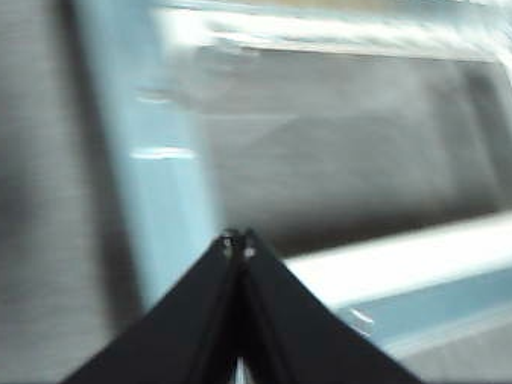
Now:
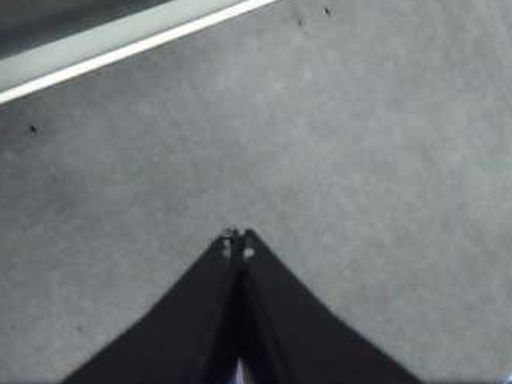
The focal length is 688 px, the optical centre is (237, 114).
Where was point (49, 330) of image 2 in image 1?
hidden
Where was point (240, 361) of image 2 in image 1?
on the gripper
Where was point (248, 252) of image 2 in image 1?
on the gripper
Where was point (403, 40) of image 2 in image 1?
out of view
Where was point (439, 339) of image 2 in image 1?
out of view
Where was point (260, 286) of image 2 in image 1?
on the gripper
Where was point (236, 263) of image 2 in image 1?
on the gripper
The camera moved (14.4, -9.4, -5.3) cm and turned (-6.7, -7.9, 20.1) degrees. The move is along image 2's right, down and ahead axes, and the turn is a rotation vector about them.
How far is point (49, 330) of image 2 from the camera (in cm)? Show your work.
Match in image 1: hidden, so can't triangulate
Depth: about 34.8 cm
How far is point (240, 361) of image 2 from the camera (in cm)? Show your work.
Match in image 1: it moves with the camera, so can't triangulate
Depth: about 12.1 cm
